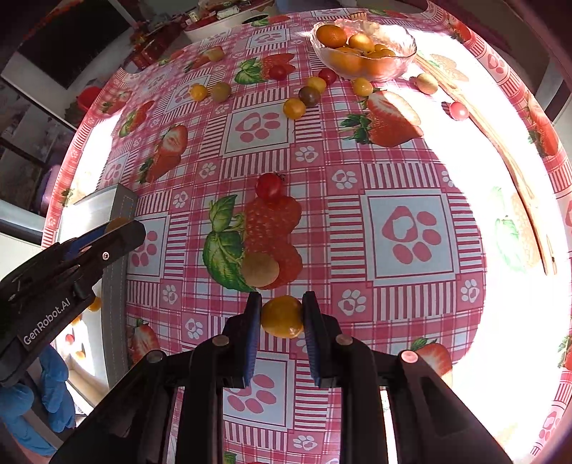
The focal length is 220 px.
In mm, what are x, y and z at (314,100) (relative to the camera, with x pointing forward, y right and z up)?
(179, 33, 139)

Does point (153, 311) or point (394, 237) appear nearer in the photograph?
point (394, 237)

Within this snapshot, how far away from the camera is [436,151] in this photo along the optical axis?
0.15 meters

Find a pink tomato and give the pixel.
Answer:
[459, 110]

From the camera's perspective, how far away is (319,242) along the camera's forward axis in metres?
0.16

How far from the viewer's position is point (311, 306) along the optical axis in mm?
97

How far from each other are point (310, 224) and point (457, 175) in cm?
14.2

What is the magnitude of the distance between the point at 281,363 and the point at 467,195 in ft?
0.67

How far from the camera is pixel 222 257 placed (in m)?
0.18

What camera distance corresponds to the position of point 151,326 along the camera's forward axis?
18.2 centimetres

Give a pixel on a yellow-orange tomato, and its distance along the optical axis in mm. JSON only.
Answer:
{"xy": [283, 316], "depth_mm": 105}

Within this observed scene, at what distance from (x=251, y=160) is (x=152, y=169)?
0.458 ft

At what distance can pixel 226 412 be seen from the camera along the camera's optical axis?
0.14 metres

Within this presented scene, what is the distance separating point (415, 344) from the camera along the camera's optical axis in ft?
0.41

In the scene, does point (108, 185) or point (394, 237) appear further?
point (108, 185)

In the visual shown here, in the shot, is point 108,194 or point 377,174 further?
point 108,194

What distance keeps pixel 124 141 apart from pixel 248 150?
266 mm

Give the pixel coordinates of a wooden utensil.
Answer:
(500, 143)

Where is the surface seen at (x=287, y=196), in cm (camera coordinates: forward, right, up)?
(17.5, 0.6, 3.8)

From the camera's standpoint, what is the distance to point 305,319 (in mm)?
98
